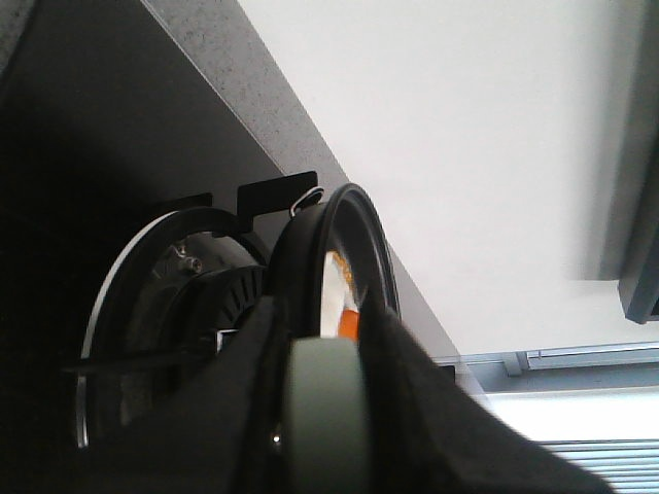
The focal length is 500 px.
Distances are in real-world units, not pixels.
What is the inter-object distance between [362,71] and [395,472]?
0.392 meters

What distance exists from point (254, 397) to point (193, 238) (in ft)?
0.621

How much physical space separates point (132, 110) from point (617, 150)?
0.472 meters

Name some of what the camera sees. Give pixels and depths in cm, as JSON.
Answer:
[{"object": "pan", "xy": [356, 231], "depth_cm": 29.1}]

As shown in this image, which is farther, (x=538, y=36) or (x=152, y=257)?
(x=538, y=36)

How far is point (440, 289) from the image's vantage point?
34.45 inches

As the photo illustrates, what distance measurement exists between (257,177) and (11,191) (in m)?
0.197

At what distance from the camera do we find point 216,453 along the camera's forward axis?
6.0 cm

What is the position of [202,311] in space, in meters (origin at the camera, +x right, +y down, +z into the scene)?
(-0.058, 0.039, 0.229)

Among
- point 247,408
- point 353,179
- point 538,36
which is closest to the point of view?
point 247,408

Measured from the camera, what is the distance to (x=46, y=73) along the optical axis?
0.684 feet

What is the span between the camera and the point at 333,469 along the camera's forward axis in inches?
3.31

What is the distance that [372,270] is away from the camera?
12.24 inches

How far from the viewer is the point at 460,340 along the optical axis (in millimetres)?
1141

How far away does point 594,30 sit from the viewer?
1.267ft

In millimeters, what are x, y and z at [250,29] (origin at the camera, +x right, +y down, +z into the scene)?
(-62, -152, 397)

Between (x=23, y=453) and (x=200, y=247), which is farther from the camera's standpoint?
(x=200, y=247)

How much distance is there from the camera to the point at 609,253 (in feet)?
2.391
